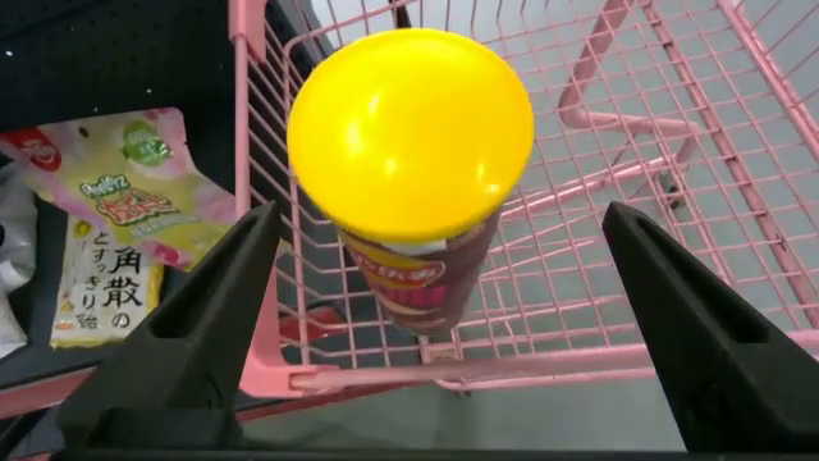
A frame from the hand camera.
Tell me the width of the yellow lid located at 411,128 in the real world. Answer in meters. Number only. 0.067
